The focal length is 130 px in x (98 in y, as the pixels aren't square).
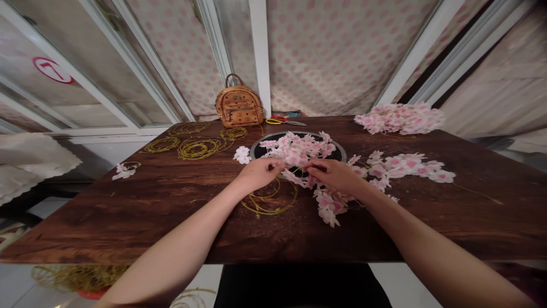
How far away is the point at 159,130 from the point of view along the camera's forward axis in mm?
805

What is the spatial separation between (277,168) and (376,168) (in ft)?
0.85

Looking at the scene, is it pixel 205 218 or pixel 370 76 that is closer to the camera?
pixel 205 218

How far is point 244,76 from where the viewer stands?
0.62 metres

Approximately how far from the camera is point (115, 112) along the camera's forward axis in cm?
69.8

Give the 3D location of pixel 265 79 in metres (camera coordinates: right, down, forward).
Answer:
(-0.009, -0.406, 0.564)

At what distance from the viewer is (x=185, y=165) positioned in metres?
0.42

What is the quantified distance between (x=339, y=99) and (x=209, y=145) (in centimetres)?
74.9

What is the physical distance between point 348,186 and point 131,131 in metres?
1.15

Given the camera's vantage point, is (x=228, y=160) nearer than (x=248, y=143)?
Yes

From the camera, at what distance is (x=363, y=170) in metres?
0.33

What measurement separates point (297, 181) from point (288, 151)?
134 mm

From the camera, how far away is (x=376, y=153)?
392 mm

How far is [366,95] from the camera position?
725mm

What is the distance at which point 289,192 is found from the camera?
1.060 feet

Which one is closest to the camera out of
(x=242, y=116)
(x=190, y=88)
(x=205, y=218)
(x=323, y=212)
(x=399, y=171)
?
(x=205, y=218)

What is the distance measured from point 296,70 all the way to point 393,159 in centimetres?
62.2

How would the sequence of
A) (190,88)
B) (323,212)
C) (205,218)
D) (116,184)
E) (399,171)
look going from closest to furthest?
1. (205,218)
2. (323,212)
3. (399,171)
4. (116,184)
5. (190,88)

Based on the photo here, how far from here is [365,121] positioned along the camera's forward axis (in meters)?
0.52

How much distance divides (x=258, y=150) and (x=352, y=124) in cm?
46.6

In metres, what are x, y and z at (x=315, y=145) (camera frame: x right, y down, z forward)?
(0.143, -0.027, 0.395)

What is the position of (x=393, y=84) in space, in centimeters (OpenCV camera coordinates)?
(59.0, -42.2, 62.2)

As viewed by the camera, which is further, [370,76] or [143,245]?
[370,76]
